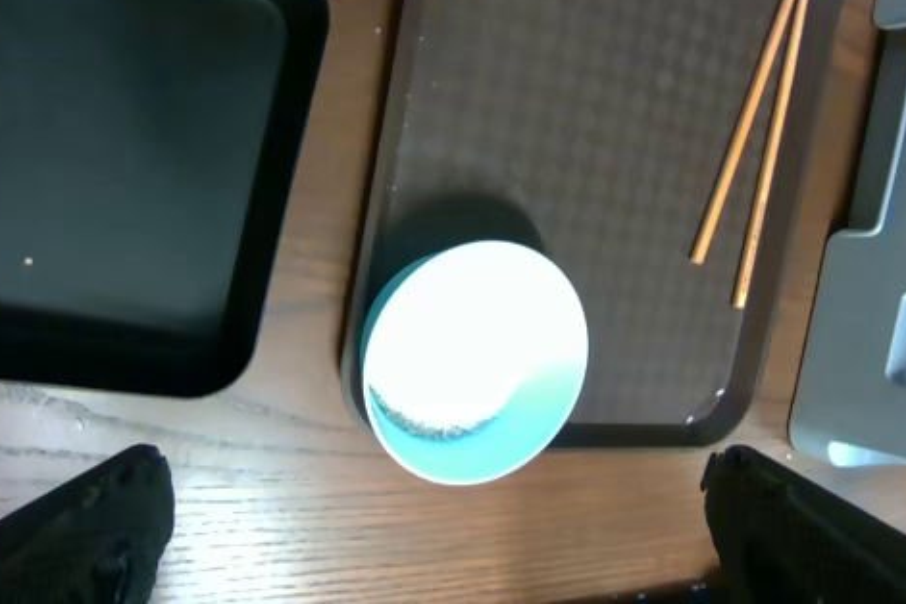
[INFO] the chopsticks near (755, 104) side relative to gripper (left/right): right
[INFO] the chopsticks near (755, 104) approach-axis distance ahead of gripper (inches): 13.3
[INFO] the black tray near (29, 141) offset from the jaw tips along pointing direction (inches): 6.9
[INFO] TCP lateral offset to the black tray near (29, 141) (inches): left by 6.5
